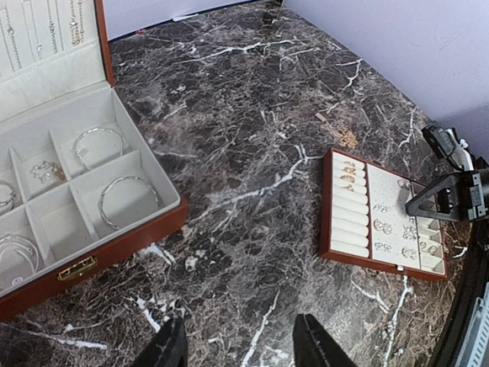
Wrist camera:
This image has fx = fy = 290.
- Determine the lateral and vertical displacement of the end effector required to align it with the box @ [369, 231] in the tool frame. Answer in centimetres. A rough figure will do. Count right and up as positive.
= (17, -11)
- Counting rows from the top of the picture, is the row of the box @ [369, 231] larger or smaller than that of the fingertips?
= smaller
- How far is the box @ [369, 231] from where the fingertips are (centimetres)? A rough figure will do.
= 29
